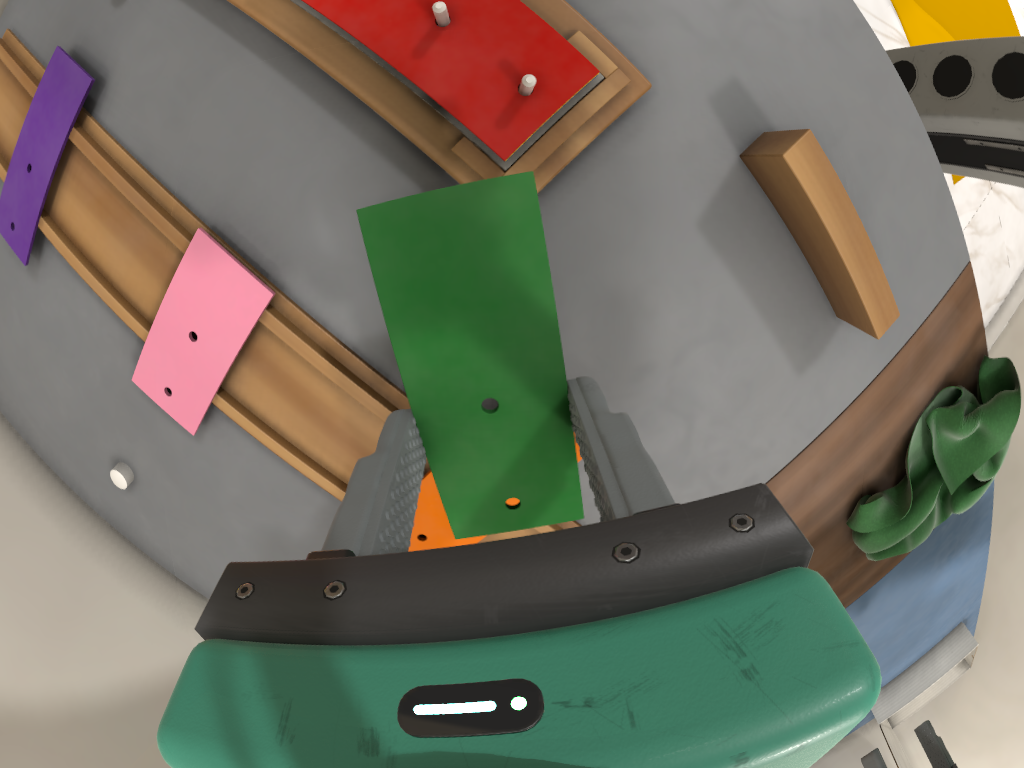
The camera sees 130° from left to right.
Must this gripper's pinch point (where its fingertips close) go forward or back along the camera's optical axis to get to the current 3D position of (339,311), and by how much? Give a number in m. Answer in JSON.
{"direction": "forward", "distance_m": 0.051}

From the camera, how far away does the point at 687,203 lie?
0.652 ft

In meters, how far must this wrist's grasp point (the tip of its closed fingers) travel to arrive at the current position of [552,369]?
0.03

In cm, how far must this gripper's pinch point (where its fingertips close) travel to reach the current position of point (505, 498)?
3.4

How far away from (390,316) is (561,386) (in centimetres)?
6.2

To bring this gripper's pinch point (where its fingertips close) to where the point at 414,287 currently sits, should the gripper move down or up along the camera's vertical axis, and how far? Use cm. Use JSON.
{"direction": "up", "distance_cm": 4.2}

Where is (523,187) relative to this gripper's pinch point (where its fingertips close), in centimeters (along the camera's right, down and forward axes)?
(1.0, -7.1, -3.8)

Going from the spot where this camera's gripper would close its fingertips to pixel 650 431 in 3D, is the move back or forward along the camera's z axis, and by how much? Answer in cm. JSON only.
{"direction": "forward", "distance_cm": 8.9}

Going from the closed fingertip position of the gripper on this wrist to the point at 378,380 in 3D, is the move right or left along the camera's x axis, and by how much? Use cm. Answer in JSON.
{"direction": "left", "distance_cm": 6.3}

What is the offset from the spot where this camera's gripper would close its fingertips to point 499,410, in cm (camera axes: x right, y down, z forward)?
(0.2, -0.3, -0.7)

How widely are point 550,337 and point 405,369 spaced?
0.162ft

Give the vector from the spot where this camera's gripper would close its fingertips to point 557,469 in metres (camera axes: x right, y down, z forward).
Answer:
(0.024, 0.020, 0.005)

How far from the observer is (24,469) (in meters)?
0.23

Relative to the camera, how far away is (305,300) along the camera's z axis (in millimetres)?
211

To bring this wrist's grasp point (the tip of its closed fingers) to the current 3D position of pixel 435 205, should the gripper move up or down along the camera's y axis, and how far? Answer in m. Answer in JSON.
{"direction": "up", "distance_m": 0.065}

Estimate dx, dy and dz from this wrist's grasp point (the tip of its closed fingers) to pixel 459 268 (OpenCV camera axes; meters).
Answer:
(-0.010, -0.048, -0.029)

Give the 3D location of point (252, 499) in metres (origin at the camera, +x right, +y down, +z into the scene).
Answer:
(-0.175, 0.078, 0.265)

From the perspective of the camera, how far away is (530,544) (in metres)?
0.07

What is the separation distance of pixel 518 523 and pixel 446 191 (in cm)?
12.9

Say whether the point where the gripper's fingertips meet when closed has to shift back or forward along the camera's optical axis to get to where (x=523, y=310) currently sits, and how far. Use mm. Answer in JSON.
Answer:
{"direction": "back", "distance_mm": 22}
